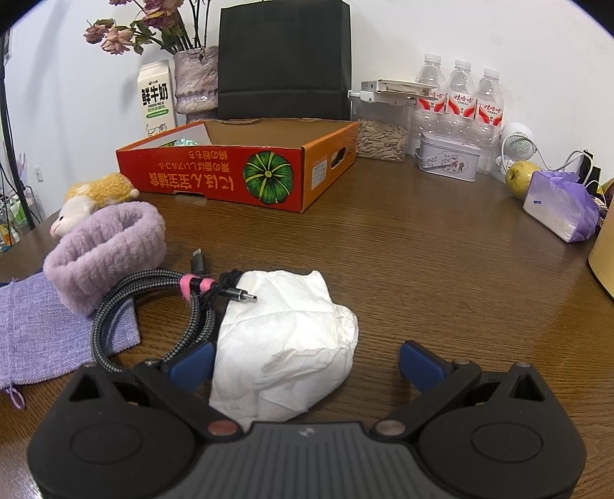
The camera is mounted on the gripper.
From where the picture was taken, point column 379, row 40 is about 41 cm away.
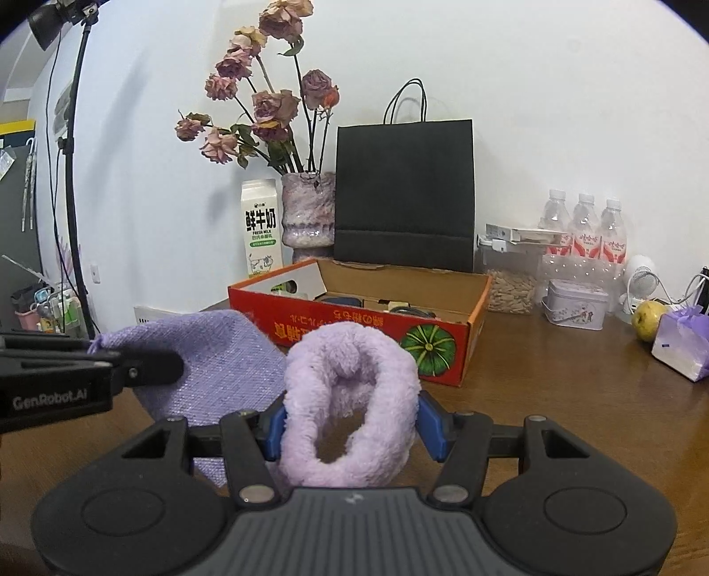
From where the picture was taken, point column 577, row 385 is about 31 cm away.
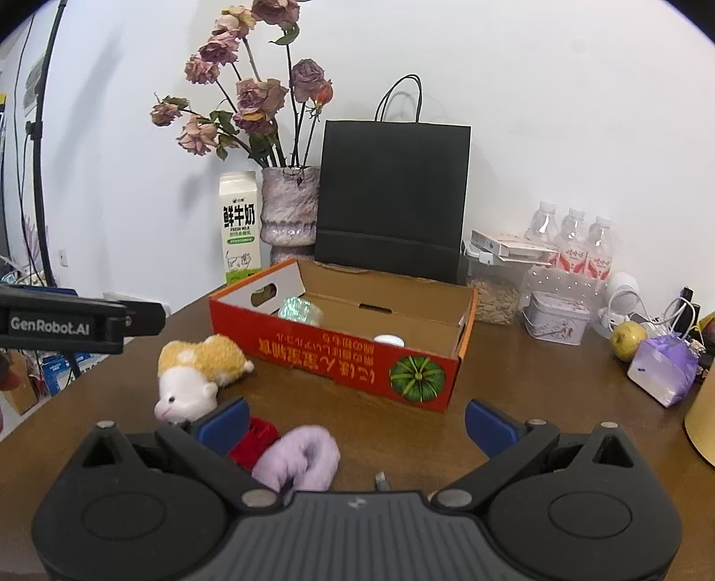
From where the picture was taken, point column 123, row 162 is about 76 cm away.
